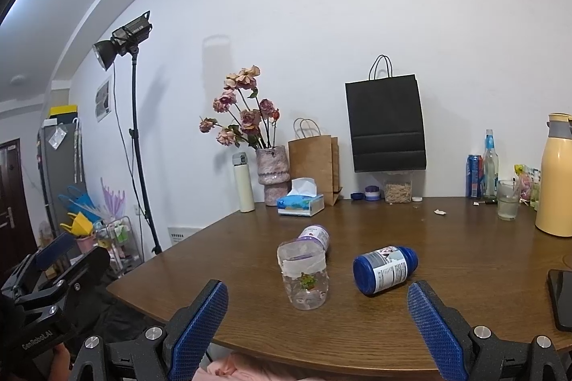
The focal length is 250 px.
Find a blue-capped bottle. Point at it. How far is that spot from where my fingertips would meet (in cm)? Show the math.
Where the fingertips would meet: at (320, 280), depth ≈ 12.9 cm
Blue-capped bottle: at (383, 268), depth ≈ 34.2 cm
Ahead = object depth − fingertip depth = 34.2 − 12.9 = 21.3 cm
Right of the fingertips ≈ 9.3 cm
Down from the fingertips ≈ 4.5 cm
Straight-line distance = √(ahead² + right² + down²) = √(21.3² + 9.3² + 4.5²) = 23.7 cm
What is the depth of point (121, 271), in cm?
145.1
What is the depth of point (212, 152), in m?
1.141
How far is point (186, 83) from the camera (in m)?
1.073
